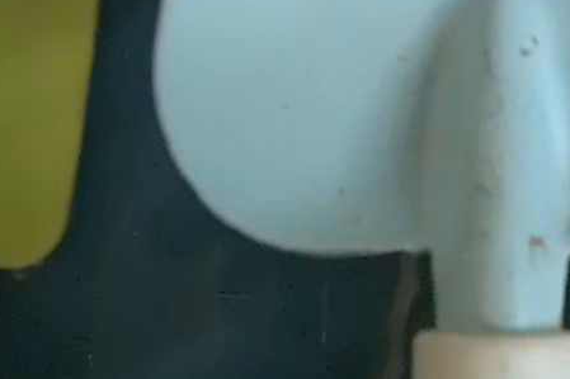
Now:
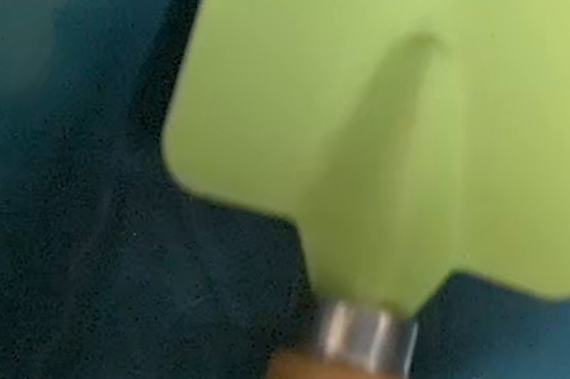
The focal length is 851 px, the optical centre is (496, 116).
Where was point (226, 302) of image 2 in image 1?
out of view
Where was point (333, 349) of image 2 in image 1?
out of view
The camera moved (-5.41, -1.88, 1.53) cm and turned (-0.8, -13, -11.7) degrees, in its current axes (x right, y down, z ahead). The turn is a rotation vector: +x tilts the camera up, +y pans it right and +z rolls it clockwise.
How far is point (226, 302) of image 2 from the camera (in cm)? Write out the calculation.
Same point in image 1: out of view, so can't triangulate
Depth ≈ 14.0 cm
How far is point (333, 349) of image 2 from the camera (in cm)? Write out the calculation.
Same point in image 1: out of view, so can't triangulate
Depth ≈ 12.3 cm
